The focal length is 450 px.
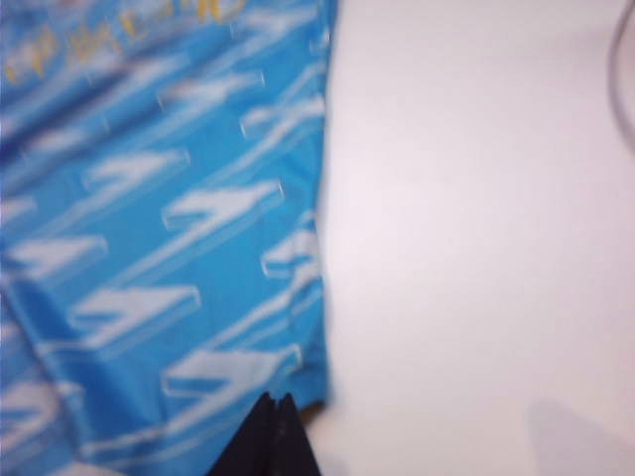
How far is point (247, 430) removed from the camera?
84 mm

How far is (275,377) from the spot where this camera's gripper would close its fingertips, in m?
0.161

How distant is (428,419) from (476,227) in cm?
10.9

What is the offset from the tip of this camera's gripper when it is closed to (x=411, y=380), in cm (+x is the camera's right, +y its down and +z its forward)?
(5.4, 3.7, 13.8)

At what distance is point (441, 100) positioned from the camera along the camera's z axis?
31.1cm

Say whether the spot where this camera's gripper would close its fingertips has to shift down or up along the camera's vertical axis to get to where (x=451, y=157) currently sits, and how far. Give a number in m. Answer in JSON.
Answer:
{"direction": "up", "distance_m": 0.088}

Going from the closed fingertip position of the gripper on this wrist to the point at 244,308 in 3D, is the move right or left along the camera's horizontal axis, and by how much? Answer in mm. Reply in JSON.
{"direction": "left", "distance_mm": 39}

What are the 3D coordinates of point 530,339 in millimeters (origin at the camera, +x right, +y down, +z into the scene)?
(104, 52, 227)

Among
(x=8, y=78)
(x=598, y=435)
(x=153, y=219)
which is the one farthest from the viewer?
(x=8, y=78)

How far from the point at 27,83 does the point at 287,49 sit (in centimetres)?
27.6

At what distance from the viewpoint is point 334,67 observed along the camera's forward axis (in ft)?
1.157

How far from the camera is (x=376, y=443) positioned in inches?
8.85

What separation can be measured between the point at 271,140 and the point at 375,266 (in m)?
0.130

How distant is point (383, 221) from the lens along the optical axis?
278mm

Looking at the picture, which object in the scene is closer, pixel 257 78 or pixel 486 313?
pixel 486 313

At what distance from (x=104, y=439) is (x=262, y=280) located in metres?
0.125

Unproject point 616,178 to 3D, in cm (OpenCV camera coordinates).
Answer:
(16.4, -3.2, 25.3)

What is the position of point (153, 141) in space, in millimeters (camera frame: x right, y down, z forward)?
(-136, -76, 362)

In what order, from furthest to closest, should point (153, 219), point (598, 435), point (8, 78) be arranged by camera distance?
point (8, 78) → point (153, 219) → point (598, 435)

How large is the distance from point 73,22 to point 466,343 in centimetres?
51.6

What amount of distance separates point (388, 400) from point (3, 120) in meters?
0.438

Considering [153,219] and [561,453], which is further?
[153,219]

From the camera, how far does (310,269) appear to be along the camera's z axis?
274mm

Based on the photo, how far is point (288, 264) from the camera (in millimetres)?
280

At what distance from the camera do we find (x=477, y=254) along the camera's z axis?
9.96 inches

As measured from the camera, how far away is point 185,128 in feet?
1.180

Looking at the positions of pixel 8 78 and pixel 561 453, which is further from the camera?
pixel 8 78
